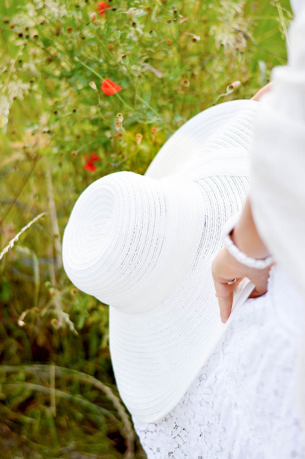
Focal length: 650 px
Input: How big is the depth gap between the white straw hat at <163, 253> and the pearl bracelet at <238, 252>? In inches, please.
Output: approx. 7.1 inches
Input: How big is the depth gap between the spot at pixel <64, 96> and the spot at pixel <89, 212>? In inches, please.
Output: approx. 9.6 inches
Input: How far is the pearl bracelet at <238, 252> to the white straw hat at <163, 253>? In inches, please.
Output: approx. 7.7 inches
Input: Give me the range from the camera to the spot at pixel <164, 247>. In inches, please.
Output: approx. 33.6 inches
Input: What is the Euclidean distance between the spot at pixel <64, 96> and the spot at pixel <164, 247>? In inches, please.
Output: approx. 17.7 inches
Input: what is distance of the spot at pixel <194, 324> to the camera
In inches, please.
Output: approx. 33.7 inches
